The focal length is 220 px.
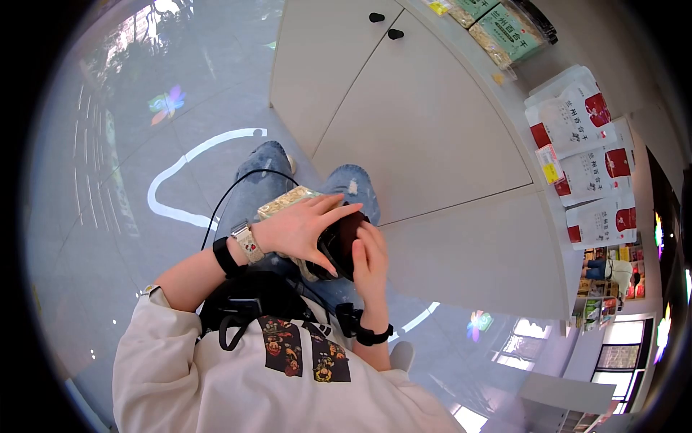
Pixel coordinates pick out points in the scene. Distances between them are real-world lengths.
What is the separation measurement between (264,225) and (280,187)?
0.717 feet

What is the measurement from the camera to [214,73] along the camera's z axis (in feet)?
3.064

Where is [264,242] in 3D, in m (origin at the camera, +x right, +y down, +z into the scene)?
(-0.132, 0.029, 0.280)

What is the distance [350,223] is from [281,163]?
288 millimetres

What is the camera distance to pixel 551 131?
0.927ft

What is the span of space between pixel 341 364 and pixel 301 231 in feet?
0.627

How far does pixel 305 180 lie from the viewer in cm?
100.5

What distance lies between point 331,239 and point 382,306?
0.132 meters

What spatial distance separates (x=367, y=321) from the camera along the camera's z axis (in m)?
0.333

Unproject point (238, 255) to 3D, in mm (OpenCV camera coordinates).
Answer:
(-162, 45, 257)

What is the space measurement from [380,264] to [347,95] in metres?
0.481

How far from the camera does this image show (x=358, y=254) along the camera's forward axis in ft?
0.999

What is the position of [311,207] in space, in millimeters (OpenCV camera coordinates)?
(-76, -21, 330)

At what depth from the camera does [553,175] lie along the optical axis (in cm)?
29.4

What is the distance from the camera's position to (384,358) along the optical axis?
0.342 metres

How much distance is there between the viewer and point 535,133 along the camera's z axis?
31.4 centimetres

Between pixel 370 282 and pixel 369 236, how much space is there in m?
0.067

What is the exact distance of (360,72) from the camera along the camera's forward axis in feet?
1.503
